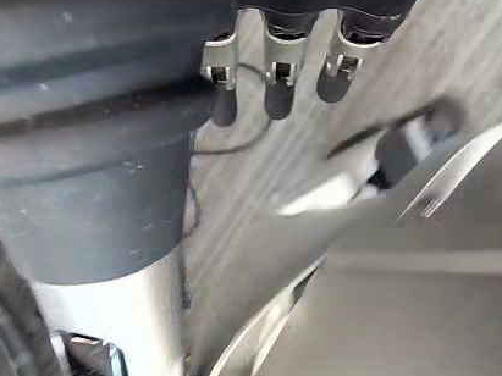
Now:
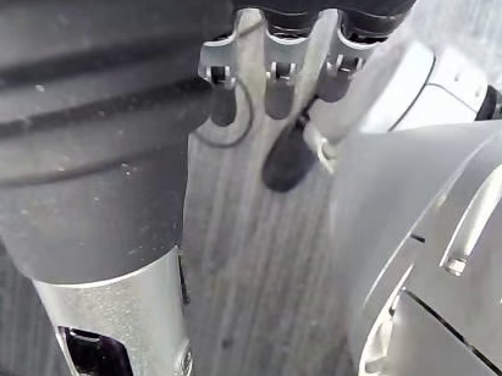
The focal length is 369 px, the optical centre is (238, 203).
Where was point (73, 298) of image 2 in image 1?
on the gripper
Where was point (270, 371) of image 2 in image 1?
out of view
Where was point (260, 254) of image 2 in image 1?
hidden
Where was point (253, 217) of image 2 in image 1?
hidden
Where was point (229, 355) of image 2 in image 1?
out of view
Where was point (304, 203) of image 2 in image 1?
[220, 310]
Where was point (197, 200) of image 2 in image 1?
hidden
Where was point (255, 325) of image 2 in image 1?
out of view
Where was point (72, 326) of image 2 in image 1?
on the gripper
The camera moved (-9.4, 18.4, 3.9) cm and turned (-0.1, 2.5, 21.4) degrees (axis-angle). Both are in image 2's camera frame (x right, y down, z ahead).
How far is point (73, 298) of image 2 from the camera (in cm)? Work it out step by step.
Same point in image 1: it moves with the camera, so can't triangulate
Depth by eye ≈ 6.7 cm
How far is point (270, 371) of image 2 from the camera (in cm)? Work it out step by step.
Same point in image 1: out of view, so can't triangulate
Depth by eye ≈ 64.0 cm
